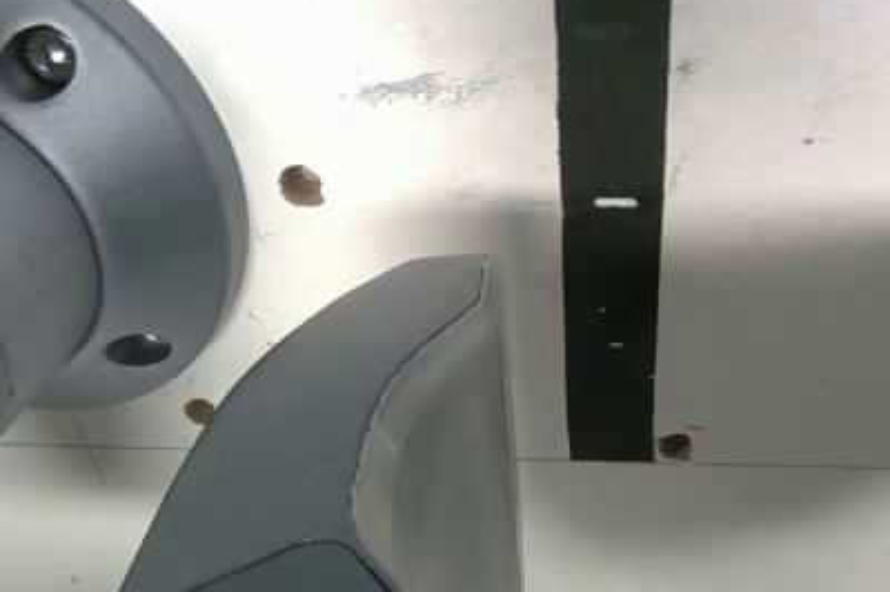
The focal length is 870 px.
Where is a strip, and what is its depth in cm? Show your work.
Location: (612, 143)
Opposite edges: (559, 135), (666, 135)
Apparent span = 666 - 559 = 107 px
Actual span ~ 2.0 cm
Depth = focal length * actual span / apparent span = 870 * 2.0 / 107 = 16.3 cm
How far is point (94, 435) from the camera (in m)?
0.22
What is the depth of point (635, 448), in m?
0.21
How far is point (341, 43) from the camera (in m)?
0.16
